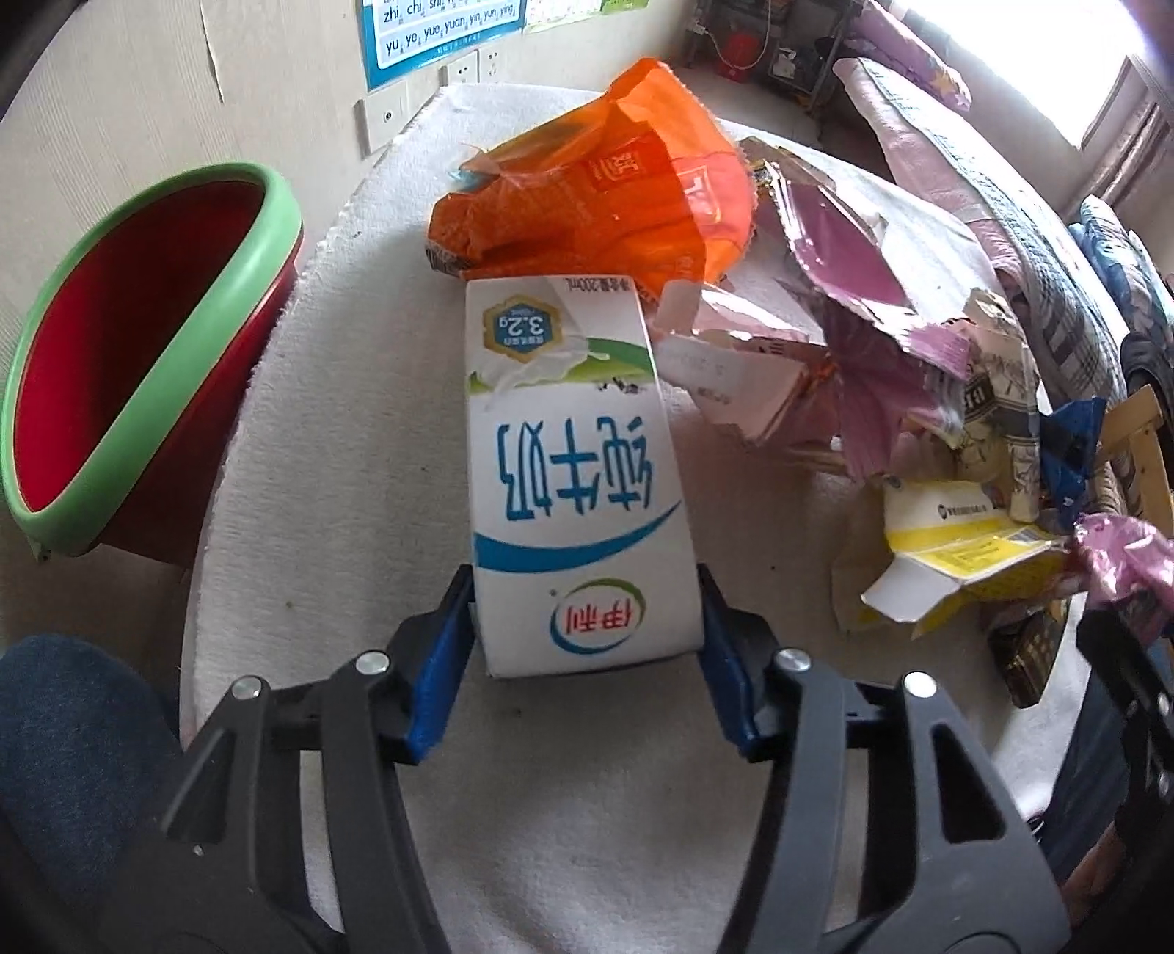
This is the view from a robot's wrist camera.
If a printed copy of the photo were rotated by 180 degrees once, where would the yellow box located at (954,543) be, left or right?

left

If the robot turns its camera a little to the left, does the yellow box located at (954,543) move toward the middle of the view?

no

